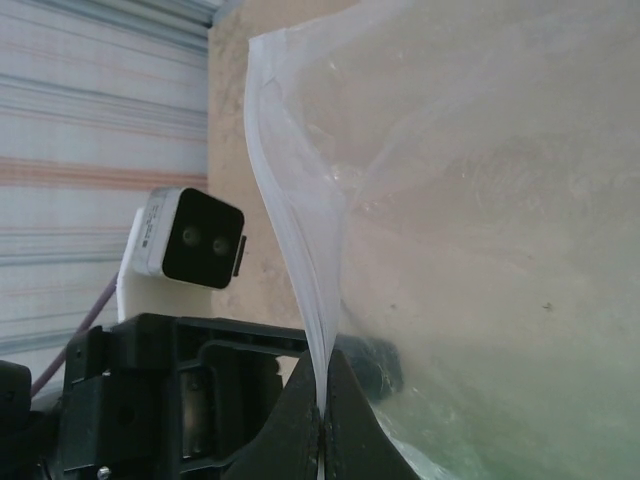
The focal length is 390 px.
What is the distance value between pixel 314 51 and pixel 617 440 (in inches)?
14.56

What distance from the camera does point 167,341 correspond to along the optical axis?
150mm

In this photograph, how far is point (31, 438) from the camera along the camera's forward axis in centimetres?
14.4

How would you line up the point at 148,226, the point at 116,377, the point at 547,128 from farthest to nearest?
the point at 547,128 → the point at 148,226 → the point at 116,377

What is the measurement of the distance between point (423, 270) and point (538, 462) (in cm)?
14.0

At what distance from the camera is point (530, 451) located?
0.244 meters

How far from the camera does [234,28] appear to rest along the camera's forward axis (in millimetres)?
529

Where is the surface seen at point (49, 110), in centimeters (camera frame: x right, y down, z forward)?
(-35.9, -17.0, 52.2)

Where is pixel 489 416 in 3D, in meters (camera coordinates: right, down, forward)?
(0.116, 0.121, 0.264)

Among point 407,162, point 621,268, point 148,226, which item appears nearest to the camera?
point 148,226

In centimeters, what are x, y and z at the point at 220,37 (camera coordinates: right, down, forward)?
(-13.9, -28.6, 56.0)

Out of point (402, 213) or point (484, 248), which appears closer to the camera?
point (484, 248)

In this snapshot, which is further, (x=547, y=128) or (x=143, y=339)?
(x=547, y=128)

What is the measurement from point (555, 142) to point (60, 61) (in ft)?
1.962

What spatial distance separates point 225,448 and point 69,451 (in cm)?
5.4

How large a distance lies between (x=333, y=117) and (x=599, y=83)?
203mm

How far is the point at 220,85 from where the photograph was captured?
56.3cm

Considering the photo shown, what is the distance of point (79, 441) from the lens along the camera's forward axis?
13.4 cm

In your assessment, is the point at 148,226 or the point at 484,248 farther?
the point at 484,248

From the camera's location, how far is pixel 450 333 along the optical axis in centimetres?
28.5

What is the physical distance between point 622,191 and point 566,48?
8.8 cm

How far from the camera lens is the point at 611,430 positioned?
0.694 ft

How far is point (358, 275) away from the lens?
34.3 cm
